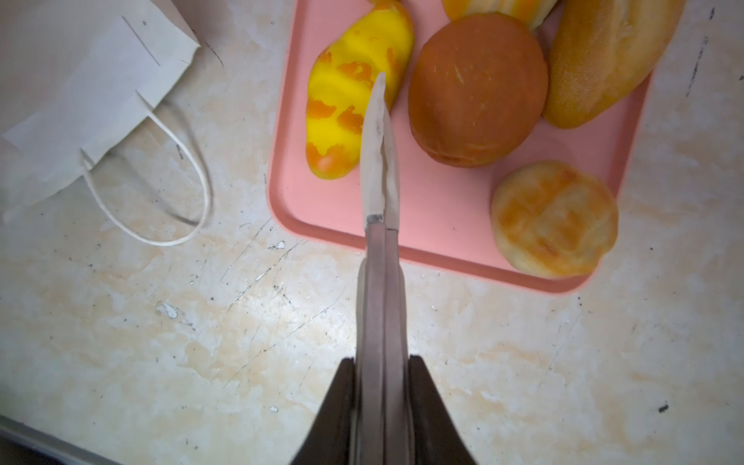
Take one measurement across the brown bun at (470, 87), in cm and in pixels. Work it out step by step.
Physical size ≈ 8.8 cm
Edges: (414, 69), (541, 111)
Size in the image = sqrt((541 - 414)^2 + (111 - 69)^2) = 134 px
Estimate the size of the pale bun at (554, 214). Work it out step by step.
Physical size ≈ 7.5 cm
Edges: (554, 161), (554, 278)
Size in the image = 278 - 161 = 117 px
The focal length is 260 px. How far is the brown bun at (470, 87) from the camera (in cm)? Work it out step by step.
Depth = focal length * physical size / size in the image = 260 * 8.8 / 134 = 17.1 cm
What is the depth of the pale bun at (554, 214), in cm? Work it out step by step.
Depth = focal length * physical size / size in the image = 260 * 7.5 / 117 = 16.7 cm
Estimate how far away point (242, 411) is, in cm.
24.0
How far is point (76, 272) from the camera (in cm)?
23.7
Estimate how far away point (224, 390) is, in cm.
23.9
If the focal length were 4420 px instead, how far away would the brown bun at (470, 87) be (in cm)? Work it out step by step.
Depth = focal length * physical size / size in the image = 4420 * 8.8 / 134 = 290.3 cm
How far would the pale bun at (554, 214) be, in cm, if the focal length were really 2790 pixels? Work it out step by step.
Depth = focal length * physical size / size in the image = 2790 * 7.5 / 117 = 178.8 cm
